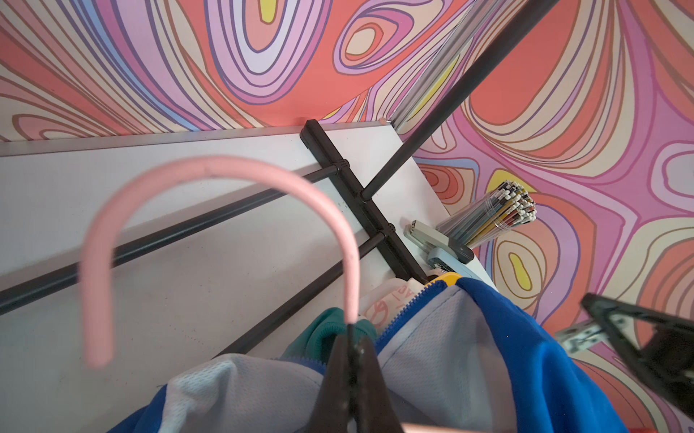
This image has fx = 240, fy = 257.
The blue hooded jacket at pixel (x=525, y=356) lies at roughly 129 millimeters from the camera.
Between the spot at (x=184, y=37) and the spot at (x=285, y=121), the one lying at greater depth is the spot at (x=285, y=121).
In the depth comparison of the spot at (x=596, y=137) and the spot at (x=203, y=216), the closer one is the spot at (x=203, y=216).
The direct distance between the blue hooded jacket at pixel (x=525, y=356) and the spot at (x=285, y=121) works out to 537 millimeters.
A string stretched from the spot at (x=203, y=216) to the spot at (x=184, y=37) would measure 225 millimeters.
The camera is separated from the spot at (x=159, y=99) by 366 millimeters.
